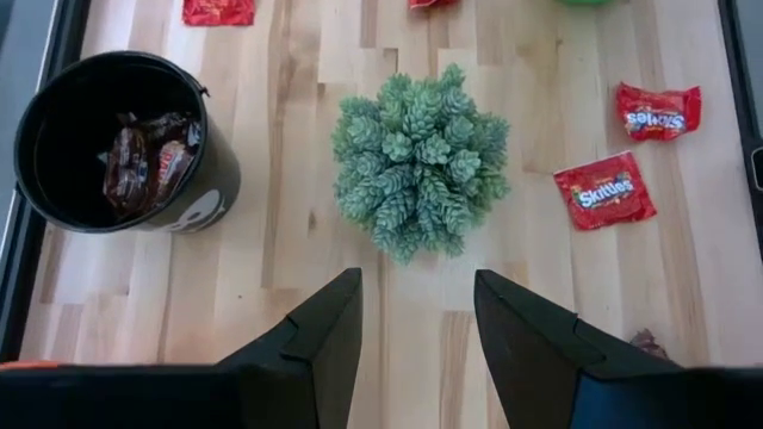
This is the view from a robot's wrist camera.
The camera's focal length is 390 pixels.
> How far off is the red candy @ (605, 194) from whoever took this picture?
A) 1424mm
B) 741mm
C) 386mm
C
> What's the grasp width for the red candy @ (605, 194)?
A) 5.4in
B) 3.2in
B
